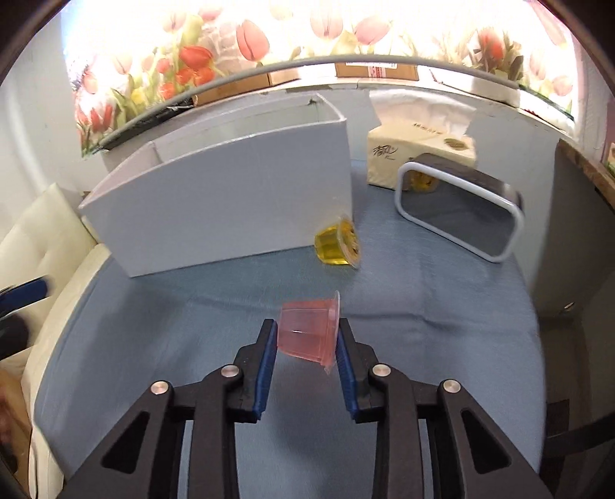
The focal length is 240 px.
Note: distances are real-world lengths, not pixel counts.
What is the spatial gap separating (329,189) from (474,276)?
15.6cm

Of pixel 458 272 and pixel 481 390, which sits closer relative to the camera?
pixel 481 390

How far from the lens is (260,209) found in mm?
200

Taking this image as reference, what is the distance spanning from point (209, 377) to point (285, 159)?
15.5 centimetres

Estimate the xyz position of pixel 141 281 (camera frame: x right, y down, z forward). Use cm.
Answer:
(-20.2, 2.0, 24.4)

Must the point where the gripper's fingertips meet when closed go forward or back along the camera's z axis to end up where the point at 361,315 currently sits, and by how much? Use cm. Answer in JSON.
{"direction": "forward", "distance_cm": 4.7}

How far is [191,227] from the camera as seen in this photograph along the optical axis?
20.6 centimetres

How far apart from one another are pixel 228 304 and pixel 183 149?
0.291m

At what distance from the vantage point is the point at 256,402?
0.068 metres

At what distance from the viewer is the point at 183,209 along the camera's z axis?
0.190m

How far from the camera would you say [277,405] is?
0.457 ft

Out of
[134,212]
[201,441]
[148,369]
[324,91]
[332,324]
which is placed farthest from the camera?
[324,91]

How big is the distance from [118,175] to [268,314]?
0.921 feet

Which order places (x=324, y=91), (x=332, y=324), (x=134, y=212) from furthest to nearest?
(x=324, y=91) > (x=134, y=212) > (x=332, y=324)

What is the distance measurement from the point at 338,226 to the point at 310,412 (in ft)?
0.468

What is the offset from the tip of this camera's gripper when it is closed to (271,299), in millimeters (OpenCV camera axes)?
(-29, -6, 71)

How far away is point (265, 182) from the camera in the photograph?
0.593 ft

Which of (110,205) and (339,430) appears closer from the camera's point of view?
(339,430)

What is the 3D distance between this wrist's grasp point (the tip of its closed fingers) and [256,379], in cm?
5.5

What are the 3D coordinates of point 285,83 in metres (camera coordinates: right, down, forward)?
(-0.043, -0.424, 0.434)

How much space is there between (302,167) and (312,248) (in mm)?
85

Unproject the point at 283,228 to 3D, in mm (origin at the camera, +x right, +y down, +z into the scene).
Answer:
(-19, -34, 217)

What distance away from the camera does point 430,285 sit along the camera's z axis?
182 millimetres

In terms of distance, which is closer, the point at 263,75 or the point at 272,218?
the point at 272,218

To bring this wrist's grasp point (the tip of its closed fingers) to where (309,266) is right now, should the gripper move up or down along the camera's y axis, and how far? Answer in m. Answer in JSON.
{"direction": "up", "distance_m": 0.035}

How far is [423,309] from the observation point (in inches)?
6.68

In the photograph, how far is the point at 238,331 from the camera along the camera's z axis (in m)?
0.183
